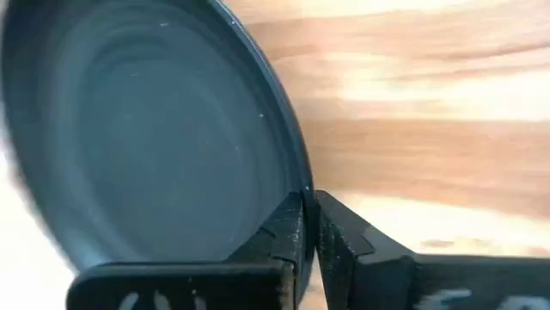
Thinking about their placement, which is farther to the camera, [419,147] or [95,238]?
[95,238]

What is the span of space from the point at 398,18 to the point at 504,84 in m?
0.039

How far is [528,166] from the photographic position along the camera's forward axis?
0.090 meters

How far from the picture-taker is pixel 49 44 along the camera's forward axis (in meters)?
0.151

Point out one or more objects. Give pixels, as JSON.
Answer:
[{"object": "black plate", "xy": [147, 139]}]

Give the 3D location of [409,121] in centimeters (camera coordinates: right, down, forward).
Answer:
(4.6, -1.2, 9.9)

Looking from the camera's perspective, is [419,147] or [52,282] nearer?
[419,147]

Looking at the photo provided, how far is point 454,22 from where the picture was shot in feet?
0.279

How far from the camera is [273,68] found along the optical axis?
0.362ft

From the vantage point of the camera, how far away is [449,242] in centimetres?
10.7

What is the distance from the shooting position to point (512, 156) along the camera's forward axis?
0.091 m

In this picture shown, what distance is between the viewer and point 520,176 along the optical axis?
0.092 metres

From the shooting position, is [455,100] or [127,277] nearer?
[127,277]

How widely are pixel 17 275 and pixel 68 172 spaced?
7.84 inches

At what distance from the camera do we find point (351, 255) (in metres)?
0.062

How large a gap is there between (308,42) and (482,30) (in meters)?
0.055

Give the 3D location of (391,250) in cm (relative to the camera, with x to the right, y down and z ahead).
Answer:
(2.5, 2.1, 6.2)
